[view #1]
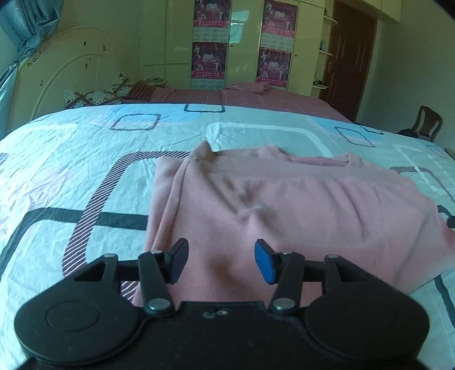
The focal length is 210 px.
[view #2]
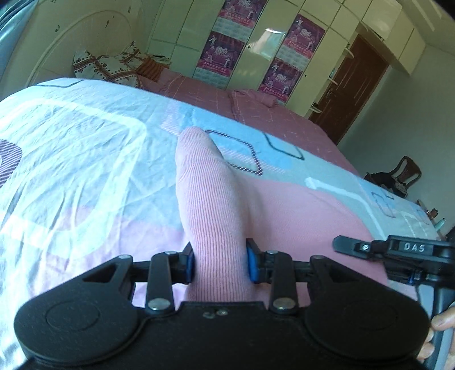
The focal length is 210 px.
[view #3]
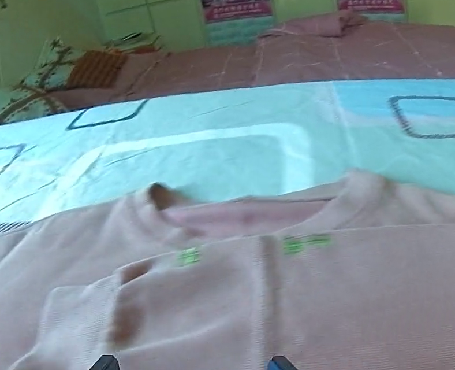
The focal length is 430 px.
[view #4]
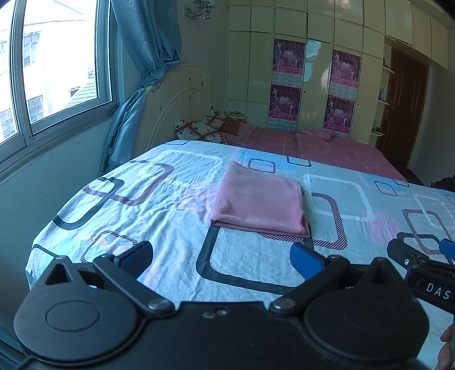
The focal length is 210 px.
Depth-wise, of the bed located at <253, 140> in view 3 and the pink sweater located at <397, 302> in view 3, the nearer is the pink sweater.
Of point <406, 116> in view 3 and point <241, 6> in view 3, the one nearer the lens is point <406, 116> in view 3.
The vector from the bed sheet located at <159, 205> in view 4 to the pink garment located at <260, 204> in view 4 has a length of 0.9 ft.
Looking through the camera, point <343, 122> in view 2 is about 10.0 ft away.
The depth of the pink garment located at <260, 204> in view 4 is 1.8 ft.
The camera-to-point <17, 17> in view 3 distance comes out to 5.2 ft.
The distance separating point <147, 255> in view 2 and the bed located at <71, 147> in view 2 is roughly 0.6 ft.
